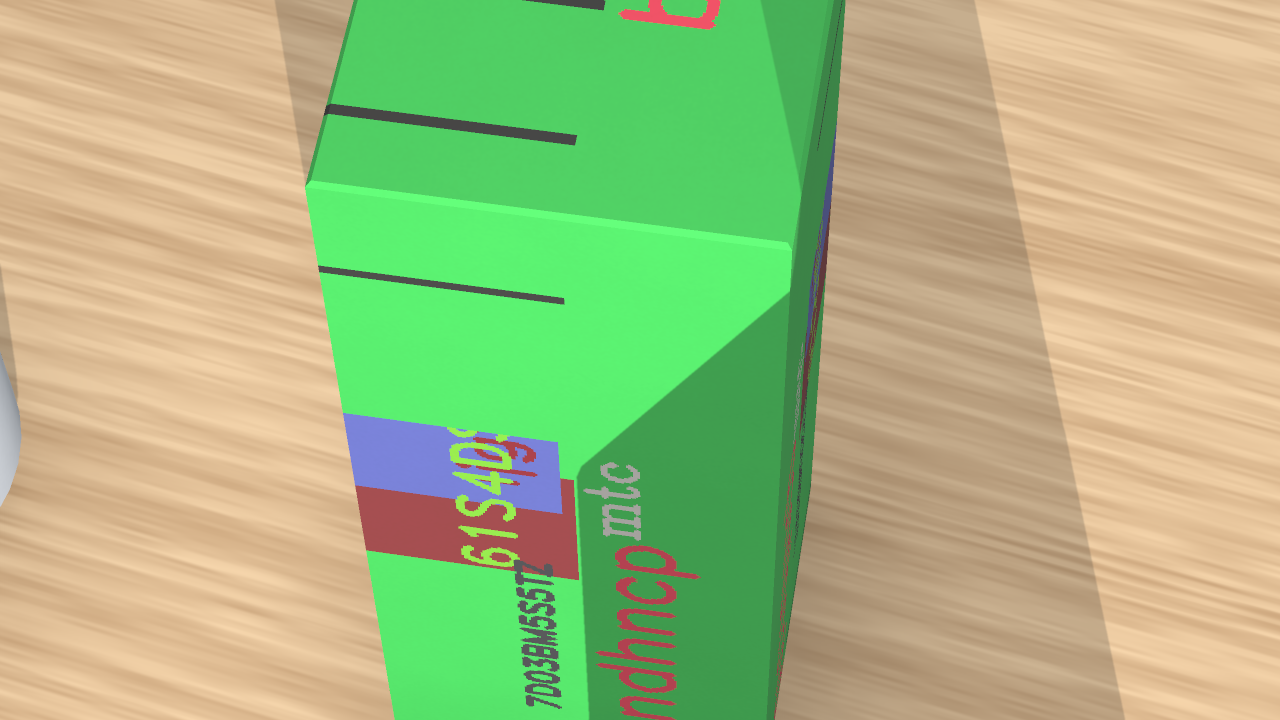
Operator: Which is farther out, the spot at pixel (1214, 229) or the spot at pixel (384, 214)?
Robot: The spot at pixel (1214, 229)
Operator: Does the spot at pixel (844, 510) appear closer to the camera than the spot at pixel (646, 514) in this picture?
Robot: No
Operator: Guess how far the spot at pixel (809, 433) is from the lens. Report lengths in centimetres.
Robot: ~62.3 centimeters
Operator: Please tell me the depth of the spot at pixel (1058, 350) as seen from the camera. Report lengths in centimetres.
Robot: ~68.6 centimeters
